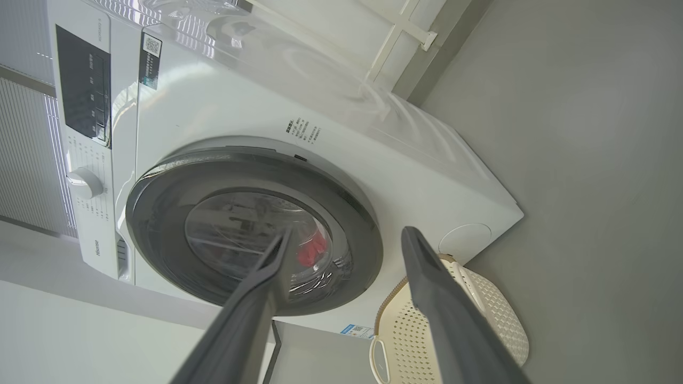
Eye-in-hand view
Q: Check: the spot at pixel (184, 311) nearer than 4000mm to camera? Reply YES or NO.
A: YES
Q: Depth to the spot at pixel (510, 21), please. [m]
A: 0.751m
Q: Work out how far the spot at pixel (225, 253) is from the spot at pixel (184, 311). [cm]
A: 144.6cm
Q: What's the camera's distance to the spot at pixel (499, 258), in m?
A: 0.532m
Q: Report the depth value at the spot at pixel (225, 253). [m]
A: 0.600m
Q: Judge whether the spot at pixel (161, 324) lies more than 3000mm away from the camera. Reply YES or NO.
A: NO
